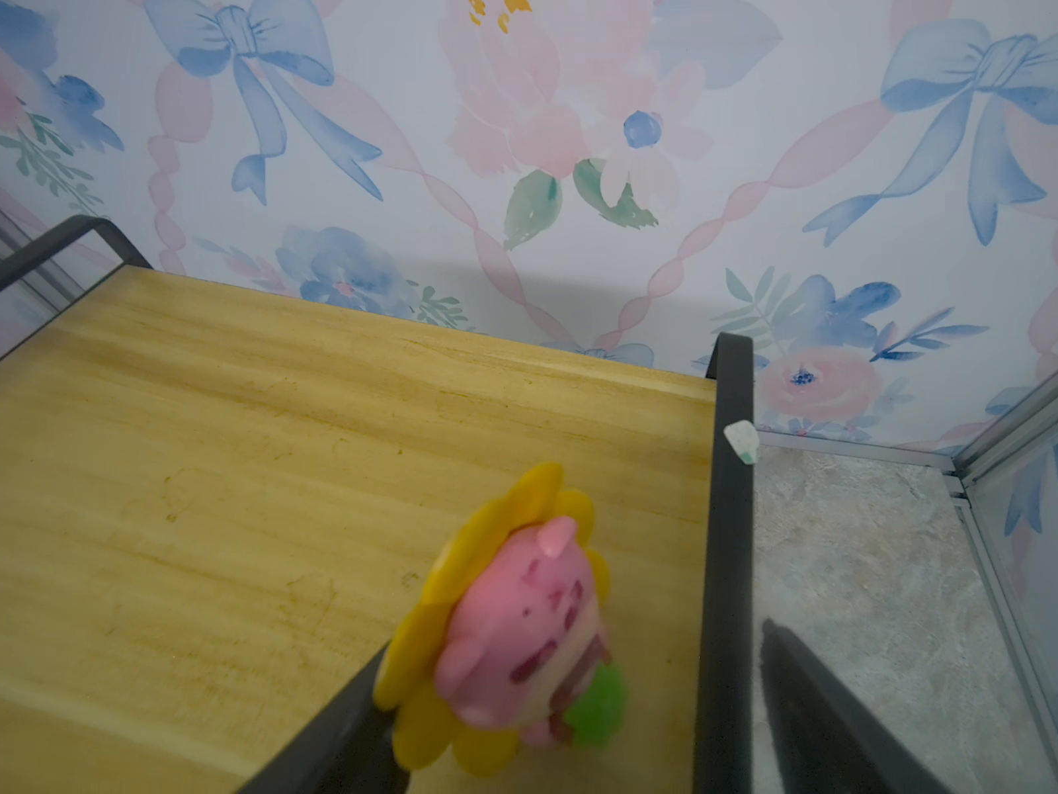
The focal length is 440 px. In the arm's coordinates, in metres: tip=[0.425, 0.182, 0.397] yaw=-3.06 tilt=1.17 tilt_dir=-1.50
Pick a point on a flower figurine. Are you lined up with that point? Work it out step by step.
Flower figurine: pixel (522, 619)
Going straight down, the gripper lands at: (589, 650)
Error right in the image ≈ -0.013 m
Error up in the image ≈ 0.001 m
Image right, in the arm's axes = (cos(yaw), sin(yaw)) = (cos(-3.06), sin(-3.06)) = (-0.997, -0.082)
Image up, in the arm's axes = (-sin(yaw), cos(yaw)) = (0.082, -0.997)
Move = error right · image right + error up · image up = -0.013 · (-0.997, -0.082) + 0.001 · (0.082, -0.997) = (0.013, 0.000) m
Target = tip + move = (0.425, 0.182) + (0.013, 0.000) = (0.438, 0.182) m
Length of the move = √(0.013² + 0.000²) = 0.013 m
Lined up (within 0.02 m)? 0.013 < 0.02, so yes
